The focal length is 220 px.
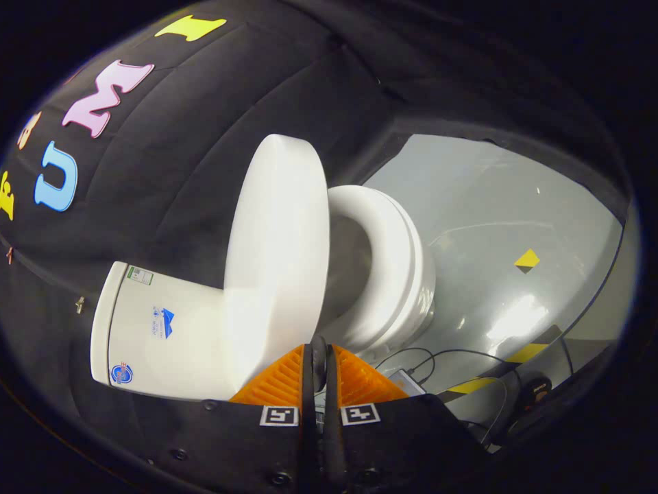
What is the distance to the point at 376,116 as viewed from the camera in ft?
3.07

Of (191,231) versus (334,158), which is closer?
(191,231)

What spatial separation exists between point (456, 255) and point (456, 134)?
2.574 feet

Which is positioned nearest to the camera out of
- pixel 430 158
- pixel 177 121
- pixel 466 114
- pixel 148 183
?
pixel 177 121

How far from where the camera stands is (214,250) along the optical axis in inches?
39.00

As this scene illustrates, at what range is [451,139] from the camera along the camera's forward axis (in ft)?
2.95

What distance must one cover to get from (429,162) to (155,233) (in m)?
1.34

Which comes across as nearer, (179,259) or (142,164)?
(142,164)

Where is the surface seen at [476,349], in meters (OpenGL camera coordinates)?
(0.471, -0.364, -0.500)

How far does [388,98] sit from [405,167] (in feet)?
1.51

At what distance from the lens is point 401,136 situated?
3.613 feet

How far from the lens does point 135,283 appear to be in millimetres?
368

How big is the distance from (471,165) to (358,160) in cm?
59.6

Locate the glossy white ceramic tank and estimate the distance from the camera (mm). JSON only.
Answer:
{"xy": [159, 333], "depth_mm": 320}

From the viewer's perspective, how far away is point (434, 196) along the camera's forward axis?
34.45 inches

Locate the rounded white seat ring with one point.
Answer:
(382, 267)

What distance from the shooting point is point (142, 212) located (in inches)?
25.48

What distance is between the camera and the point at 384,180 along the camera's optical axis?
109.5cm

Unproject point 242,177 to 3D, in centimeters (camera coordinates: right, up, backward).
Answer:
(-35.5, 33.4, -82.5)
